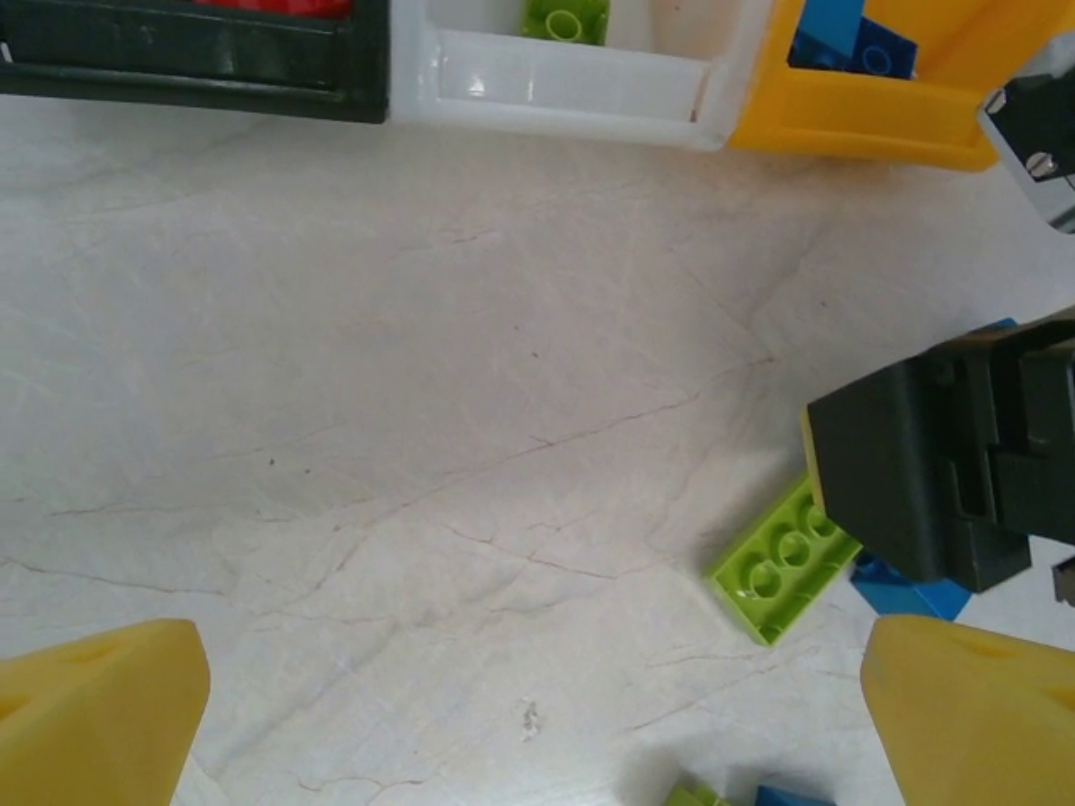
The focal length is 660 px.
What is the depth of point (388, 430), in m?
0.221
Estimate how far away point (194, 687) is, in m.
0.091
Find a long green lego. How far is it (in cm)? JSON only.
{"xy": [788, 560], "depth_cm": 23.1}
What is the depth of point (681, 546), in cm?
23.5
